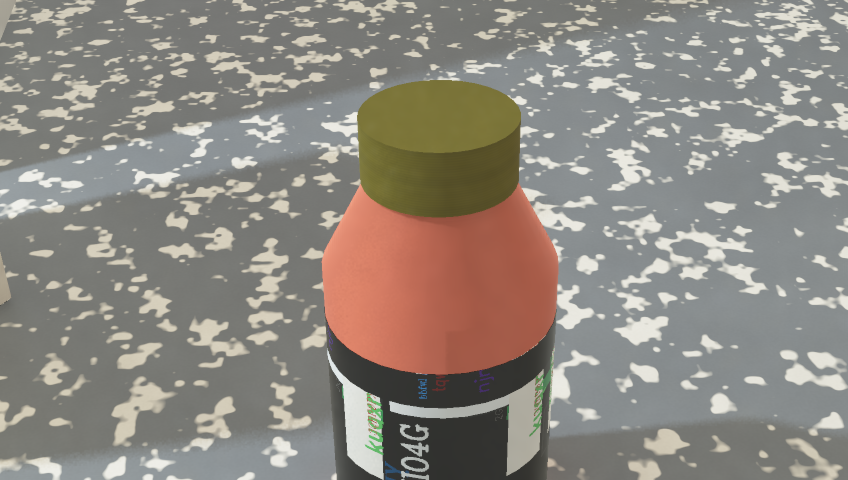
What depth would a depth sensor at the camera report for the surface at (x=220, y=411)?
Options: 0.51 metres | 0.30 metres

0.30 metres

Say whether the bottle at (x=440, y=295) is located less than 0.3 metres from the camera that shot this.
Options: Yes | No

Yes

Tell me how far it is between the surface at (x=126, y=53) and the surface at (x=398, y=167).
Options: 0.33 metres | 0.19 metres

0.33 metres

Say whether the surface at (x=682, y=235) sits closer to the lens than the surface at (x=398, y=167) does.
Options: Yes | No

No

Range to the surface at (x=126, y=53)?
Options: 1.12 metres | 1.68 metres | 0.50 metres | 0.75 metres

0.50 metres

Checking: how far is the surface at (x=639, y=75) from my camera right now?
Options: 0.47 metres | 3.85 metres | 0.95 metres | 1.92 metres

0.47 metres

Quick one: depth of the surface at (x=202, y=103)?
Options: 0.46 metres | 0.85 metres

0.46 metres

